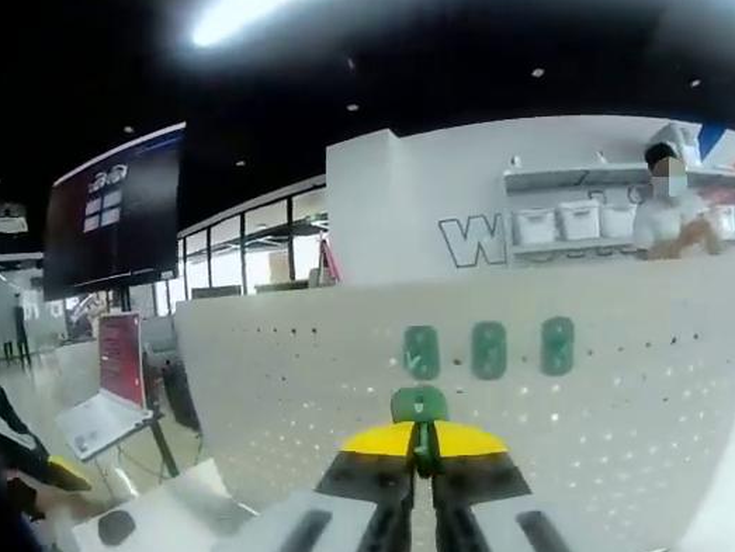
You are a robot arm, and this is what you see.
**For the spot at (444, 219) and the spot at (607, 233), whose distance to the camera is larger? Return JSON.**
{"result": "spot at (444, 219)"}

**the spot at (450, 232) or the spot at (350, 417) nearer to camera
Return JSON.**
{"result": "spot at (350, 417)"}

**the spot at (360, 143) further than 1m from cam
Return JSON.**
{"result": true}

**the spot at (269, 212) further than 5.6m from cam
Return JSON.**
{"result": false}

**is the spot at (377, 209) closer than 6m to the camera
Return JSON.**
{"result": true}

